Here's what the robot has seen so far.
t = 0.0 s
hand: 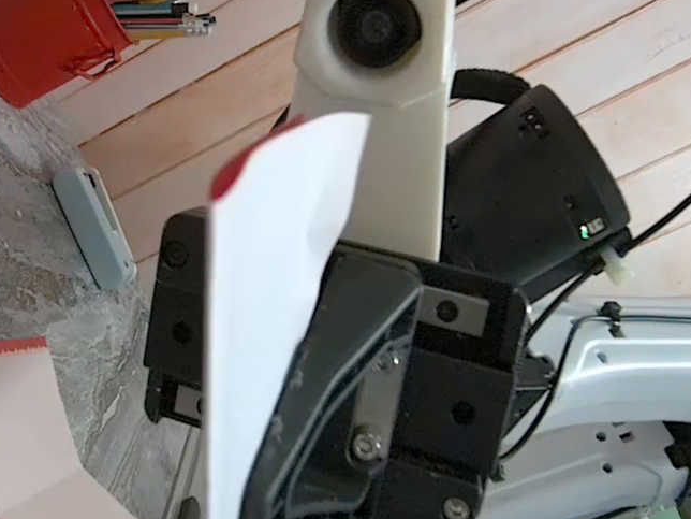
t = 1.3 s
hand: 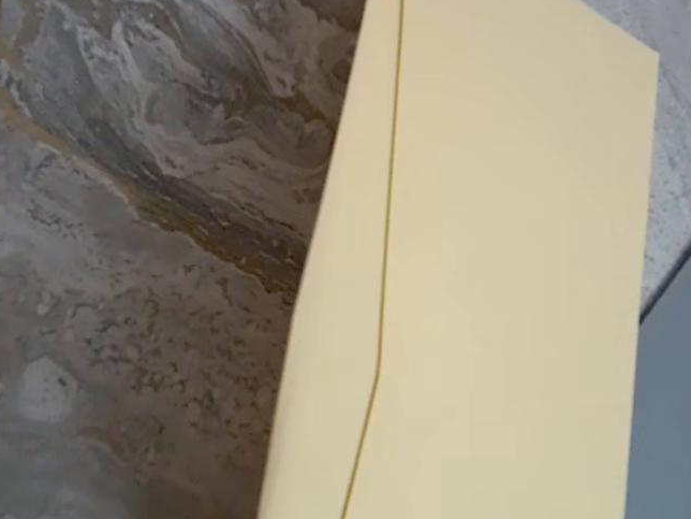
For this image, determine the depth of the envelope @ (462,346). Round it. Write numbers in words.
Eighteen centimetres
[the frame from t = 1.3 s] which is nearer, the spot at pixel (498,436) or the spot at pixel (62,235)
The spot at pixel (62,235)
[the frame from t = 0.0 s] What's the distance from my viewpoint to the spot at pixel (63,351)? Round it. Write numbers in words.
Forty-eight centimetres
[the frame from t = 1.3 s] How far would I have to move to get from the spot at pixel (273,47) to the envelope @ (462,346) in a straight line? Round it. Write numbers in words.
Eight centimetres
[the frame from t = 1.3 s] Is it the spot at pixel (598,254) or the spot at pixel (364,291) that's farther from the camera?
The spot at pixel (598,254)
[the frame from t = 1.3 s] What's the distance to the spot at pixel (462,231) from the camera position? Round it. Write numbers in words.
Eighteen centimetres
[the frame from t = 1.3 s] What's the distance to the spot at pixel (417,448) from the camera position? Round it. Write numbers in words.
Seventeen centimetres
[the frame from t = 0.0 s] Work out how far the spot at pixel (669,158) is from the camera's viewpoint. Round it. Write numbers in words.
Eighty centimetres
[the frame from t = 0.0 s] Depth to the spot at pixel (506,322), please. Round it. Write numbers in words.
Twenty-one centimetres
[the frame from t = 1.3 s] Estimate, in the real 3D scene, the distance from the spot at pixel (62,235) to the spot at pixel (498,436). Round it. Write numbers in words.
Twelve centimetres
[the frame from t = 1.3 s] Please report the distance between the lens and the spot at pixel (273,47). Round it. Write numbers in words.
Fifteen centimetres
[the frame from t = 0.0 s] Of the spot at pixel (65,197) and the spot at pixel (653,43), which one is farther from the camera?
The spot at pixel (653,43)
